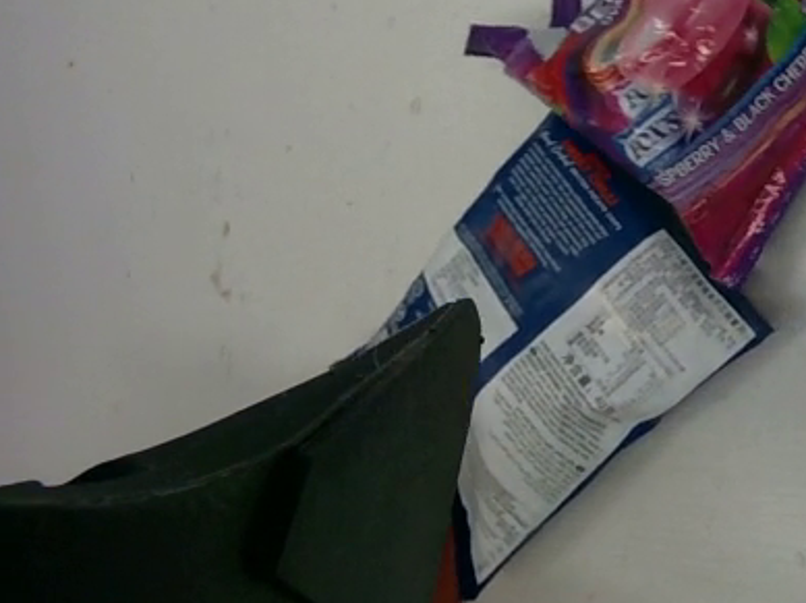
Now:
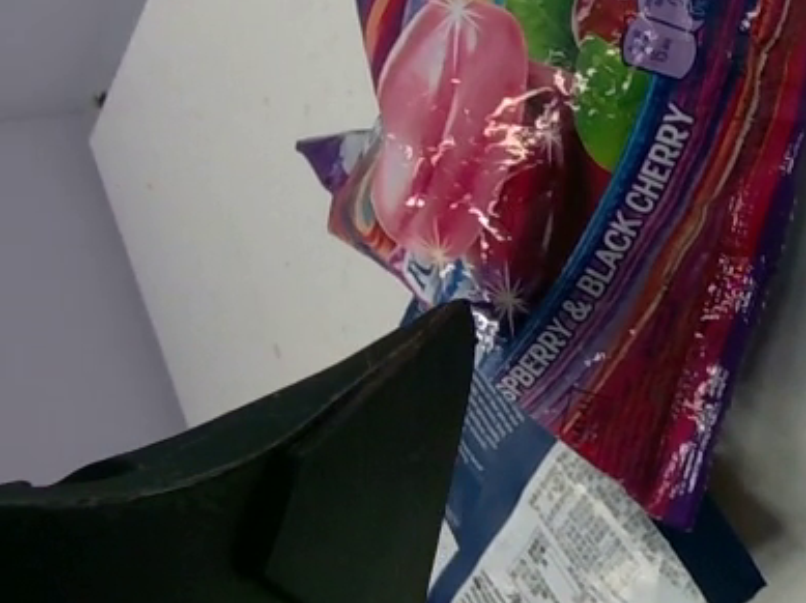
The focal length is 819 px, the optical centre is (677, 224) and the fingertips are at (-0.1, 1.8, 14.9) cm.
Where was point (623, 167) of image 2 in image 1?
[781, 63]
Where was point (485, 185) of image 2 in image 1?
[705, 53]
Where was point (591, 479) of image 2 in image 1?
[658, 271]
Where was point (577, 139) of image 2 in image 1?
[764, 41]
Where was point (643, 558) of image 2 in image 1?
[690, 319]
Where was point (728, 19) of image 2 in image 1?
out of view
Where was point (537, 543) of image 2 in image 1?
[597, 319]
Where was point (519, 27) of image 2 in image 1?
out of view
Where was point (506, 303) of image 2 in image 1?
[691, 123]
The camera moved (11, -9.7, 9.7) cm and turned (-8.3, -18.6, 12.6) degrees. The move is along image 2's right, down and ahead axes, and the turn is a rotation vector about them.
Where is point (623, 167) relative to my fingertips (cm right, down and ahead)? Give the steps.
Same point in image 1: (781, 63)
Lens distortion: small
Corrected for the turn = (781, 63) rotated by (8.3, 18.6, -12.6) degrees = (1024, -141)
Shift in x = 1024 − 623 = 401 px
Pixels from centre = 1024 − 677 = 347 px
Depth = (focal length × move right − pixels from centre × move ahead) ÷ shift = (819 × 11 − 347 × 9.7) ÷ 401 = (9009 − 3365.9) ÷ 401 = 5643.1 ÷ 401 = 14.1 cm
Right of the camera = (x − centre x) × depth ÷ focal length = (623 − 677) × 14.1 ÷ 819 = -0.9 cm
Down from the camera = (y − centre y) × depth ÷ focal length = (167 − 224) × 14.1 ÷ 819 = -1.0 cm
Offset = (right, down, depth) − fingertips = (-0.9, -1.0, 14.1) − (-0.1, 1.8, 14.9) = (-0.8, -2.8, -0.8) cm
Between the fingers? no
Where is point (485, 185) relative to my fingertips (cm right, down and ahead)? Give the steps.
Same point in image 1: (705, 53)
Lens distortion: small
Corrected for the turn = (705, 53) rotated by (8.3, 18.6, -12.6) degrees = (932, -124)
Shift in x = 932 − 485 = 447 px
Pixels from centre = 932 − 677 = 255 px
Depth = (focal length × move right − pixels from centre × move ahead) ÷ shift = (819 × 11 − 255 × 9.7) ÷ 447 = (9009 − 2473.5) ÷ 447 = 6535.5 ÷ 447 = 14.6 cm
Right of the camera = (x − centre x) × depth ÷ focal length = (485 − 677) × 14.6 ÷ 819 = -3.4 cm
Down from the camera = (y − centre y) × depth ÷ focal length = (185 − 224) × 14.6 ÷ 819 = -0.7 cm
Offset = (right, down, depth) − fingertips = (-3.4, -0.7, 14.6) − (-0.1, 1.8, 14.9) = (-3.3, -2.5, -0.3) cm
Between the fingers? no
